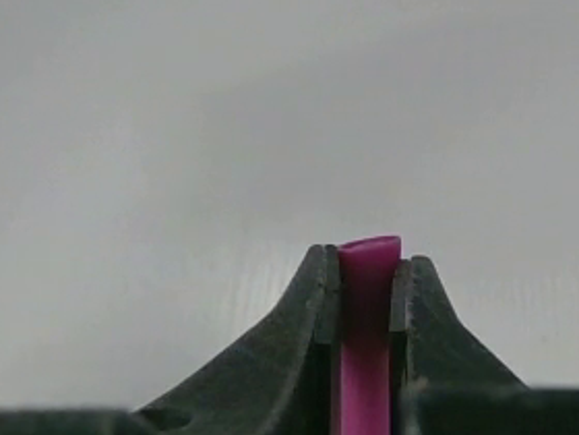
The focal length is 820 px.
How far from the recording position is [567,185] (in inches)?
12.61

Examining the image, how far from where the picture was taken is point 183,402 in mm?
84

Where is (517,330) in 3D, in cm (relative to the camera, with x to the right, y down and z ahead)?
(9.0, 4.4, 31.3)

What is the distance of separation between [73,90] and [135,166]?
0.262 feet

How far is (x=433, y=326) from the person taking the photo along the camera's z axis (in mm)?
105

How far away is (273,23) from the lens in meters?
0.432

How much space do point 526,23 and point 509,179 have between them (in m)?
0.076

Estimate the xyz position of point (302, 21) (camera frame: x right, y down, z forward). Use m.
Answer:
(0.007, -0.102, 0.423)

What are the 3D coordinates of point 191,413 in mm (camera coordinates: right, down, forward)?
(-9, 18, 80)

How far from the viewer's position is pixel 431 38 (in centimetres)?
37.8

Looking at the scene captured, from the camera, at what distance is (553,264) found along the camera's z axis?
0.313m

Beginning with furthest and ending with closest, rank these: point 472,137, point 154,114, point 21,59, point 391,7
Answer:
1. point 21,59
2. point 154,114
3. point 391,7
4. point 472,137

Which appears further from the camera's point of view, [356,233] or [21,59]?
[21,59]

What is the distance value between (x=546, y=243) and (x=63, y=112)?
0.300m

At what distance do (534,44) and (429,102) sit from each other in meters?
0.054

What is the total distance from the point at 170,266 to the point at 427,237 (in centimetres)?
13.4

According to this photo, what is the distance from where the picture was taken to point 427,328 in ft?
0.341

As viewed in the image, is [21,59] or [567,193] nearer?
[567,193]

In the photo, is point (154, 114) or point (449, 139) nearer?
point (449, 139)

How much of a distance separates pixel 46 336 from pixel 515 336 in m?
0.245

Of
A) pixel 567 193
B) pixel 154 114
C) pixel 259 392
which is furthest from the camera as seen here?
pixel 154 114

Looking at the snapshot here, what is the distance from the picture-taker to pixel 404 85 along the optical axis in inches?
14.87

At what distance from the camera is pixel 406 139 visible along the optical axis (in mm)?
367
